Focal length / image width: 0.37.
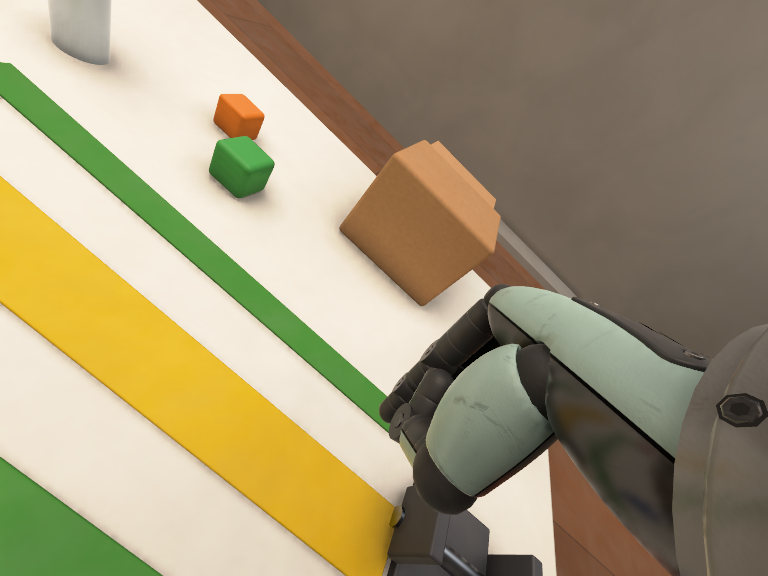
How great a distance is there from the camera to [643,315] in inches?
68.29

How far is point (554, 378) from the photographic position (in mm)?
64

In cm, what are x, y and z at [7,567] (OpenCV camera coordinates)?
(-16.5, 12.2, 13.3)

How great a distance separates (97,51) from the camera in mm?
311

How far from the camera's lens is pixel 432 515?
8.41 inches

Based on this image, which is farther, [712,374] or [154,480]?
[154,480]

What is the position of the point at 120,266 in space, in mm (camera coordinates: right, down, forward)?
(-198, -16, 227)

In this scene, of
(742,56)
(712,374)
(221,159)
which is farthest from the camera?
(742,56)

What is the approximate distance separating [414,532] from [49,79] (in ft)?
1.620

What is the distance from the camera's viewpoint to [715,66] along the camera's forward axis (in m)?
1.175

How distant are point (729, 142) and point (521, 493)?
179.0 centimetres

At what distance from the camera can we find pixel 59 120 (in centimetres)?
25.8

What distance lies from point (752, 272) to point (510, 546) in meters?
2.038

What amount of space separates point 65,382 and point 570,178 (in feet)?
6.115

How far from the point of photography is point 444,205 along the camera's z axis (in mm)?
338

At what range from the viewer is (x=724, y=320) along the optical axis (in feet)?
5.246

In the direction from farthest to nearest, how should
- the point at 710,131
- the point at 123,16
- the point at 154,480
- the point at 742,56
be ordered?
1. the point at 710,131
2. the point at 742,56
3. the point at 123,16
4. the point at 154,480

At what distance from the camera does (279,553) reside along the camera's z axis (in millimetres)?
191

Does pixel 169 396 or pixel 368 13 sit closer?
pixel 169 396

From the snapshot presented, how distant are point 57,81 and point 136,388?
307mm

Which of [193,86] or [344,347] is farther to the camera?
[193,86]

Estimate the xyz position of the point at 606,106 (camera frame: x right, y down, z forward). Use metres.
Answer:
(0.989, -0.807, 1.346)

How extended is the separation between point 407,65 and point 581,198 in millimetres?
1119
